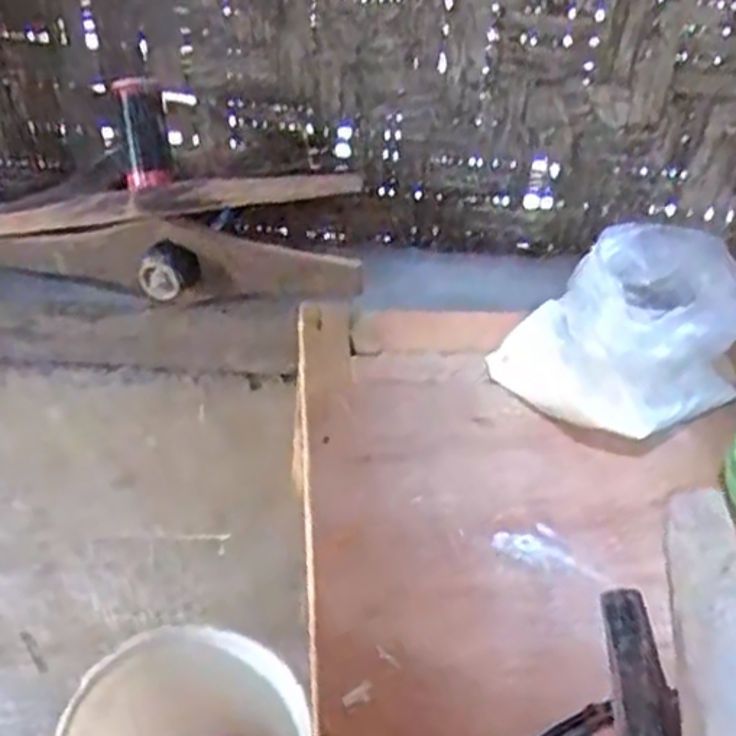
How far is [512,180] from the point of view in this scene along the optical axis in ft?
2.531

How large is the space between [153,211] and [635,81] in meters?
0.382

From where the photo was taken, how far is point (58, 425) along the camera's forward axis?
31.03 inches

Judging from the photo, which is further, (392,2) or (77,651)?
(77,651)

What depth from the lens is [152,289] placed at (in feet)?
2.279

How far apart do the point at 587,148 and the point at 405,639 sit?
1.574 feet

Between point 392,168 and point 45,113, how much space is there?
0.905 feet

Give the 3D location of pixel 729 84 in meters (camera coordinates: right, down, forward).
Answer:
(0.284, -0.222, 0.716)

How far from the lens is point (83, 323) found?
0.726 m

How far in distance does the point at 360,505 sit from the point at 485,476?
69 mm

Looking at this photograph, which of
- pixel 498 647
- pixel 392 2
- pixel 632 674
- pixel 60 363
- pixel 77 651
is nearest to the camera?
pixel 632 674

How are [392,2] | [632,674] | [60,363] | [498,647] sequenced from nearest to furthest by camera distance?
[632,674] < [498,647] < [392,2] < [60,363]

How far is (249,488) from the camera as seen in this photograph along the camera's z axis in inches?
33.08

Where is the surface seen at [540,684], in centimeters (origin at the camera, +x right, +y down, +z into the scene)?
(7.7, 14.2, 40.4)

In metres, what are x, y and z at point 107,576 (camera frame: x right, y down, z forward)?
(-0.264, 0.211, 0.928)

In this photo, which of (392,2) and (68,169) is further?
(68,169)

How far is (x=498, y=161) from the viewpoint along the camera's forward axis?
757mm

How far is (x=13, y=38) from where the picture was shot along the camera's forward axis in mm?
688

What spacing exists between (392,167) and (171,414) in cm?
27.8

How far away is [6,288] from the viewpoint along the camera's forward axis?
73.3cm

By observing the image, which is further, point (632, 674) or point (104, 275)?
point (104, 275)

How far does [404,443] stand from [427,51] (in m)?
0.349

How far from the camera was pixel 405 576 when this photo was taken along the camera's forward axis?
0.435 metres
